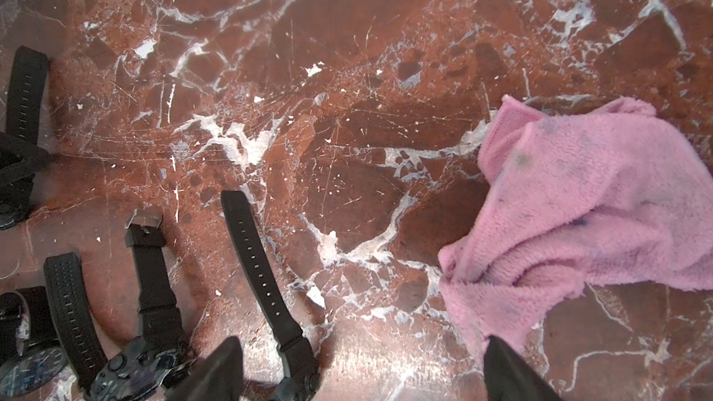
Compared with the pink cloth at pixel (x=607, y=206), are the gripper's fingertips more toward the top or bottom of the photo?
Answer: Bottom
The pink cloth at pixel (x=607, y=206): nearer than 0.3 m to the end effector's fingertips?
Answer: Yes
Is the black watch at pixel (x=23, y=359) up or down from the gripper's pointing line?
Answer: Down
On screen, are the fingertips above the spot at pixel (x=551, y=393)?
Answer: Yes
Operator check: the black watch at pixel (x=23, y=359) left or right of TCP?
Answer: Left
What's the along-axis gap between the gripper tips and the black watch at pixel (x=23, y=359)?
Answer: 7.7 cm
